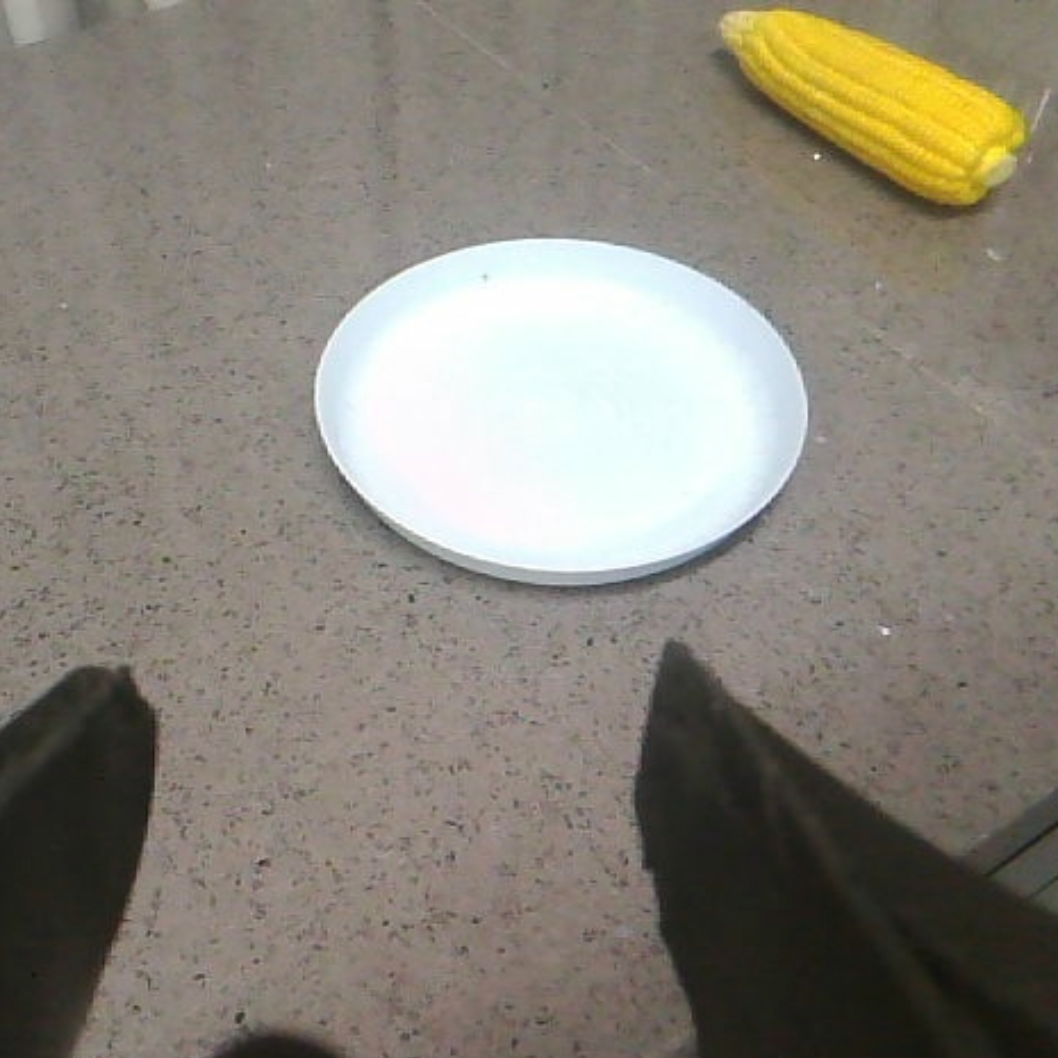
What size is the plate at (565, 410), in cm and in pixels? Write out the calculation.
Actual size ≈ 18.1 cm
Edge pixels: (317, 411), (806, 411)
Size in the image = 806 − 317 = 489 px
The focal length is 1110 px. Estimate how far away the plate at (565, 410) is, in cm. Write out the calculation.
Distance = focal length × actual size ÷ size in the image = 1110 × 18.1 ÷ 489 = 41.1 cm
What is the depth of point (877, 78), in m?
0.53
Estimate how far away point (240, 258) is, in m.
0.52
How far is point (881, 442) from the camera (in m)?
0.42
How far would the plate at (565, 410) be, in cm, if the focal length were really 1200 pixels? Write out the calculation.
Distance = focal length × actual size ÷ size in the image = 1200 × 18.1 ÷ 489 = 44.4 cm
